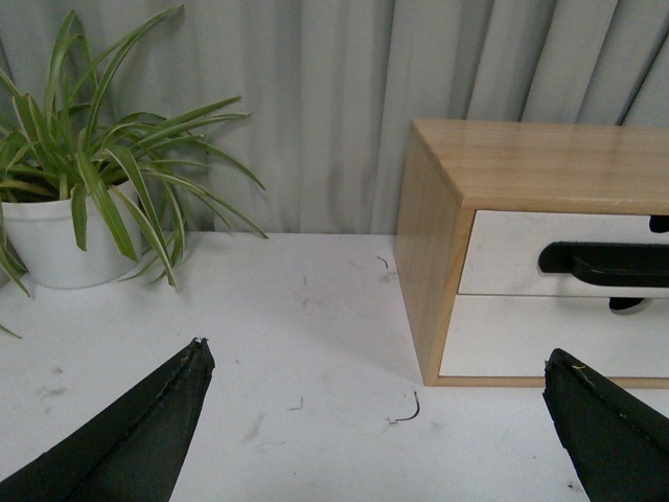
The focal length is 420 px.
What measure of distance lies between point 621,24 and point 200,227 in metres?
0.651

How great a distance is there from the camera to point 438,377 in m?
0.416

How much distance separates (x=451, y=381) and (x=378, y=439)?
0.099 meters

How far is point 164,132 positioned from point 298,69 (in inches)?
7.86

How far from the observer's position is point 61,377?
42.0 cm

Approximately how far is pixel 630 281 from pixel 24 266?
695mm

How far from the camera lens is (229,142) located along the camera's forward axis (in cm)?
60.7

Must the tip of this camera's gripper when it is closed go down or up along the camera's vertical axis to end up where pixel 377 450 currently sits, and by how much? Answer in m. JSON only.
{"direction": "down", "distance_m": 0.147}

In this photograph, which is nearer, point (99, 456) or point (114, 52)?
point (99, 456)

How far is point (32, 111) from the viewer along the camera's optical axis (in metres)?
0.438

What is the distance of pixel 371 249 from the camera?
2.169 ft

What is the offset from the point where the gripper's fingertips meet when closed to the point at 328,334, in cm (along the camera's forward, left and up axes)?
(38.9, 1.6, -6.9)

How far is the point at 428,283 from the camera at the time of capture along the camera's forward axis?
0.417 m

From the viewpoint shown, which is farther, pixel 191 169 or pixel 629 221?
pixel 191 169

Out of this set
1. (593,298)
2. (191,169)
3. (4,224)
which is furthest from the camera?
(191,169)

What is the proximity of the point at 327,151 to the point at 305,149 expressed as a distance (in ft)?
0.107

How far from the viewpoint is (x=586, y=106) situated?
0.572 metres

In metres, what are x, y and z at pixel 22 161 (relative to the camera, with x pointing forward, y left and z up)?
(0.483, 0.365, 0.112)

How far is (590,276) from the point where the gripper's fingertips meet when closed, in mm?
297

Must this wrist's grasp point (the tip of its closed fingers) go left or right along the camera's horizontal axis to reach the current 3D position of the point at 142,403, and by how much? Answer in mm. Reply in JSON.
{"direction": "left", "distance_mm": 44}

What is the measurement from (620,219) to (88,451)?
14.99 inches

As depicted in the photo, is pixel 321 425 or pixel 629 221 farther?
pixel 321 425

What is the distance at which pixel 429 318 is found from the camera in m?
0.408

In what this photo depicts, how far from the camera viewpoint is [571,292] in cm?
36.2

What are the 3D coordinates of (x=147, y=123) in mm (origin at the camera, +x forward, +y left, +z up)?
(574, 259, 184)

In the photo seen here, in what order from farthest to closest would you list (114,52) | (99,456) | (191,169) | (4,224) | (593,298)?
1. (191,169)
2. (114,52)
3. (4,224)
4. (593,298)
5. (99,456)

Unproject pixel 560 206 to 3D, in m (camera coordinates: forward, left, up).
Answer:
(0.321, -0.175, 0.039)
